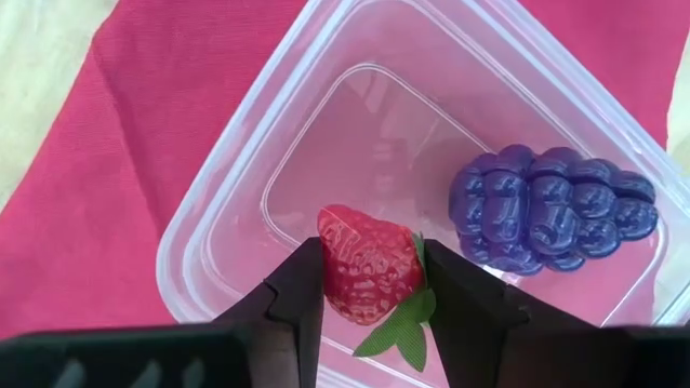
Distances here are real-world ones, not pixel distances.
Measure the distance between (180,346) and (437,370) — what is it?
0.438 ft

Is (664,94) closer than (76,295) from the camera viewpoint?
No

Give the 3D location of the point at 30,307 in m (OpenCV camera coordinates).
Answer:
(-0.122, 0.044, 0.135)

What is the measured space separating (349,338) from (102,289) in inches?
3.95

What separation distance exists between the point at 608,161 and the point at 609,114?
1.6cm

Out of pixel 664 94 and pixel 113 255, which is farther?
pixel 664 94

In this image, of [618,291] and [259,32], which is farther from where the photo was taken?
[618,291]

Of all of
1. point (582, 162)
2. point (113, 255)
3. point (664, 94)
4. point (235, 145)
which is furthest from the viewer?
point (664, 94)

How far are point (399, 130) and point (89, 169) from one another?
0.387 feet

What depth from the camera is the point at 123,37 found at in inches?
4.59

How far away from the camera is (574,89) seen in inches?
3.99

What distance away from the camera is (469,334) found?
70mm

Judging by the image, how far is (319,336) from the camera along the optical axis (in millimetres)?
78

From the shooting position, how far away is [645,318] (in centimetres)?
13.5

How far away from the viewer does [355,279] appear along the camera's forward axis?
0.094 m

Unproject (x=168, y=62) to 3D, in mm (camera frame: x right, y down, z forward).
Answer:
(-61, -46, 121)

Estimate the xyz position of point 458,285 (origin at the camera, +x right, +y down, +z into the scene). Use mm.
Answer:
(25, 20, 75)

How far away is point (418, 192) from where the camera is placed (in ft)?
0.506

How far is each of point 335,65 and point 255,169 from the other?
1.96 inches

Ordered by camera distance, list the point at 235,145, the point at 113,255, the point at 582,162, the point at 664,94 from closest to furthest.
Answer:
the point at 235,145 < the point at 582,162 < the point at 113,255 < the point at 664,94

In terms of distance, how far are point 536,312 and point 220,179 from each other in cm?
7.6

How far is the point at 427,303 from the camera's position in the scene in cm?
9.3

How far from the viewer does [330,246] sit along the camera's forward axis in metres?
0.099
